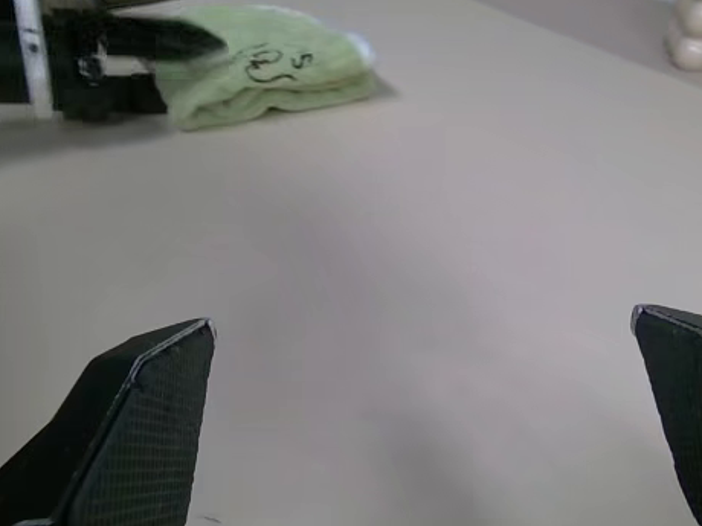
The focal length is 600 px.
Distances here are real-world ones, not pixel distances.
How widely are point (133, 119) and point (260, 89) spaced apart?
0.301 ft

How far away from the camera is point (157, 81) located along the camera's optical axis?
0.395m

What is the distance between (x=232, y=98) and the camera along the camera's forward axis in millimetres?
411

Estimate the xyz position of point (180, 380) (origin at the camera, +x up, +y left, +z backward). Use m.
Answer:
(-0.017, 0.024, -0.086)

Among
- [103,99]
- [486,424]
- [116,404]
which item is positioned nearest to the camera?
[116,404]

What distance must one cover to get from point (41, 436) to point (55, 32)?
35.6 cm

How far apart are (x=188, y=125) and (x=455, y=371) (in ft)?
0.874

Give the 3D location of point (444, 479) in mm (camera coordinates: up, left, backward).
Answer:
(-71, -31, -191)

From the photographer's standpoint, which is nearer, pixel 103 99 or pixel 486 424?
pixel 486 424

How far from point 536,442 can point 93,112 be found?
34.5cm

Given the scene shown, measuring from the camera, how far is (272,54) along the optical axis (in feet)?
1.342

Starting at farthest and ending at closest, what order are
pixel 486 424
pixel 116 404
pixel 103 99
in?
pixel 103 99
pixel 486 424
pixel 116 404

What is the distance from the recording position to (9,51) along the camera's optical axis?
1.161 feet

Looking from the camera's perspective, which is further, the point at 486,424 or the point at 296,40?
the point at 296,40

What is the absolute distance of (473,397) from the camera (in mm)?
219

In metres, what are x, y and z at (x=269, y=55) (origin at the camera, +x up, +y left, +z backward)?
(0.138, 0.054, -0.408)

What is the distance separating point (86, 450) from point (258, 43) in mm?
394

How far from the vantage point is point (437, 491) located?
18.8cm

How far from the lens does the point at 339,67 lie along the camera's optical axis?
41.9cm

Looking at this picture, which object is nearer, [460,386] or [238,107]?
[460,386]

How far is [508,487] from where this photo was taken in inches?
7.29

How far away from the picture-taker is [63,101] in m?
0.376

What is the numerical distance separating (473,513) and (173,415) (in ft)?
0.426
